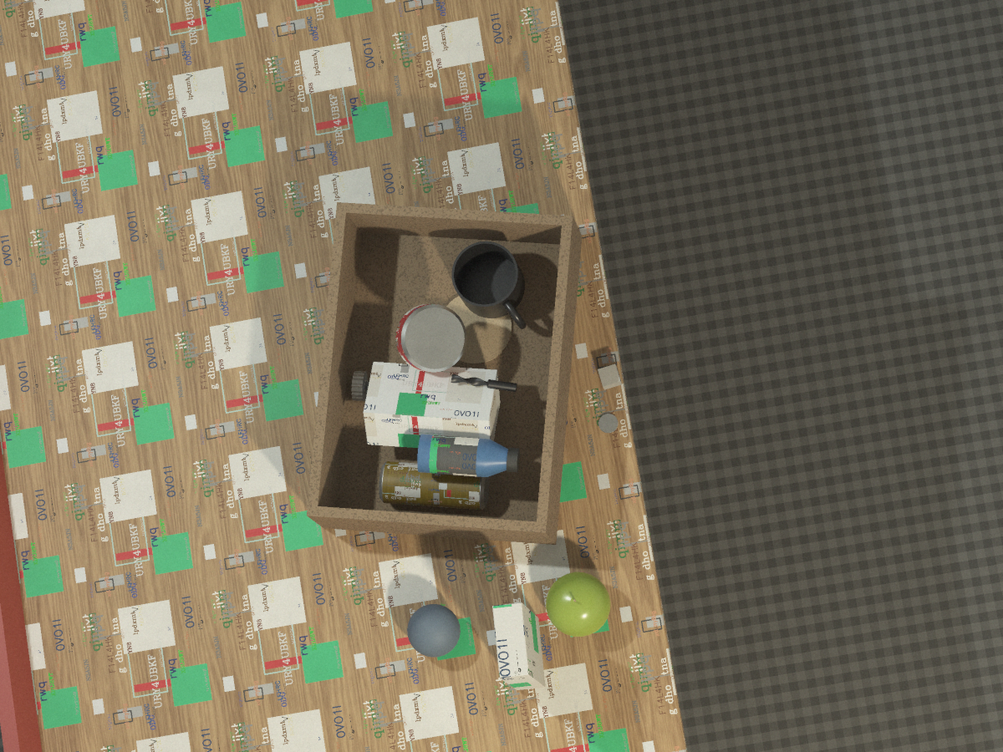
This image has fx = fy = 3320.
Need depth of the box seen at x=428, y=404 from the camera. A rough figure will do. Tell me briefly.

About 414 cm.

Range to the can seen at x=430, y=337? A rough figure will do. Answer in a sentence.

The can seen at x=430, y=337 sits about 413 cm away.

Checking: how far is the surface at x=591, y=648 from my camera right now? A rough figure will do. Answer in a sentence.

The camera is 417 cm from the surface at x=591, y=648.

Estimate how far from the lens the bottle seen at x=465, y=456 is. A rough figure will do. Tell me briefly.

Somewhere near 411 cm.

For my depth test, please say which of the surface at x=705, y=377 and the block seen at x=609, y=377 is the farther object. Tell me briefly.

The surface at x=705, y=377, by depth.

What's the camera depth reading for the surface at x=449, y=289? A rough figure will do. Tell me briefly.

About 427 cm from the camera.

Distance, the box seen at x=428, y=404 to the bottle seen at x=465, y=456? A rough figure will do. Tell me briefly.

Roughly 8 cm.

